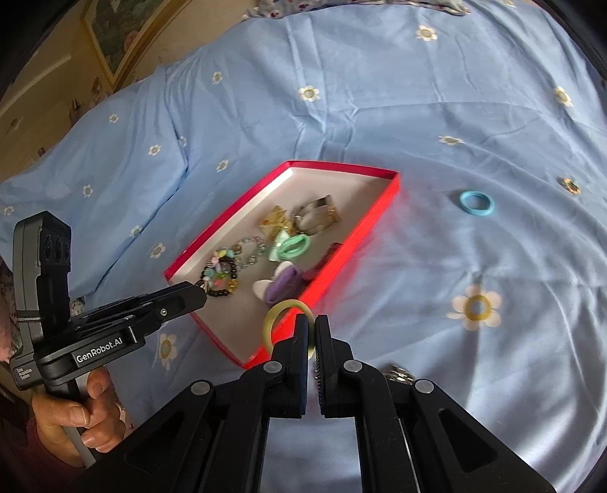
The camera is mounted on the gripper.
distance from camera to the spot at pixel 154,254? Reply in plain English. Along the camera's viewing axis, the spot at pixel 154,254 is 17.9 in out.
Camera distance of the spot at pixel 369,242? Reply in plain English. The camera is separated from the spot at pixel 369,242 by 9.5 in.
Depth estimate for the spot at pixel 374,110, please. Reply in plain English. The camera is separated from the spot at pixel 374,110 by 15.9 in.
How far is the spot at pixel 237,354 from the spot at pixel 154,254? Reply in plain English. The segment joining the spot at pixel 237,354 and the spot at pixel 154,254 has a length of 15.8 in.
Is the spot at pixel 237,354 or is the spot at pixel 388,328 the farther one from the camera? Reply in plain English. Given the spot at pixel 237,354 and the spot at pixel 388,328, the farther one from the lens is the spot at pixel 237,354.
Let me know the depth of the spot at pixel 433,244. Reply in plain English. Relative to the camera, the spot at pixel 433,244 sits at a depth of 8.2 in.
